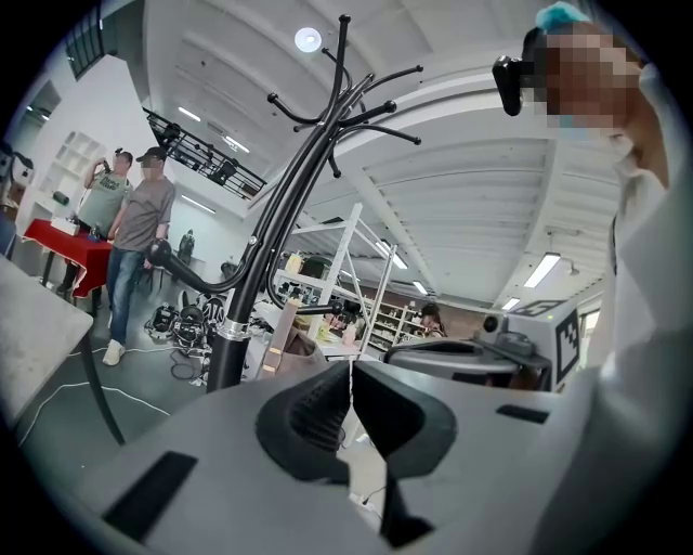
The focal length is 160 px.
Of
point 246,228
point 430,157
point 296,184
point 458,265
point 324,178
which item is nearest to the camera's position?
point 296,184

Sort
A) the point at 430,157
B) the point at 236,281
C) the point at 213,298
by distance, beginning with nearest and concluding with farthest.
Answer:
the point at 236,281 → the point at 430,157 → the point at 213,298

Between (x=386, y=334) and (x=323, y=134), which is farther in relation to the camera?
(x=386, y=334)

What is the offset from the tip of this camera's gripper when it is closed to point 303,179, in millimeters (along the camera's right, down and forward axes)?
(-80, -212, 125)

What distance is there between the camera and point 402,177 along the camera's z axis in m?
1.710

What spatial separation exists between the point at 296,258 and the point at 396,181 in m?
1.534

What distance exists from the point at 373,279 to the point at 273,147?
612.7 cm

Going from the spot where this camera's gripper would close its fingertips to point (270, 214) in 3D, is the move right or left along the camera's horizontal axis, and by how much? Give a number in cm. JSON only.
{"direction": "left", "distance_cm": 11.8}

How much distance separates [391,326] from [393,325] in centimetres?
10.5

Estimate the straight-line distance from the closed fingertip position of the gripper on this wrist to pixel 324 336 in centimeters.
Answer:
126.0

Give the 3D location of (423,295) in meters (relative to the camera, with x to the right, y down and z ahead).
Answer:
(2.466, 0.577, 5.050)

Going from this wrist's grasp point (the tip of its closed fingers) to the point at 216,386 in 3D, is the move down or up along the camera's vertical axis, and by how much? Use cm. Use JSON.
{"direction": "down", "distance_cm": 10.3}

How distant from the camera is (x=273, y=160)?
17.415 feet

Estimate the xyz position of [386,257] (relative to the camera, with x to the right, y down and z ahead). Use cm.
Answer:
(33.7, -18.2, 143.5)

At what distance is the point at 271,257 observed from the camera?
8.54 inches

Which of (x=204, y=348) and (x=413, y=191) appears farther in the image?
(x=413, y=191)

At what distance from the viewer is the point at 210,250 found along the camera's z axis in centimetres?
412.4

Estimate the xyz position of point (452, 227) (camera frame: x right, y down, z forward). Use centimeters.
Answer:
(158.8, -77.8, 220.7)

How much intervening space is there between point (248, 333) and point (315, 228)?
3.851 feet

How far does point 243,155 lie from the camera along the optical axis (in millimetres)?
4686

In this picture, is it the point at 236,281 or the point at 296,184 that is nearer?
the point at 236,281

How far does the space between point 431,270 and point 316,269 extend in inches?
146.89

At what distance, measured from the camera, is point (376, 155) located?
1.273 metres

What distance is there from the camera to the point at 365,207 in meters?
2.489

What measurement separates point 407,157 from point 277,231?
182.7 centimetres

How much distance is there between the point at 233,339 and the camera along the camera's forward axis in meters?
0.185

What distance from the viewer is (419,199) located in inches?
77.31
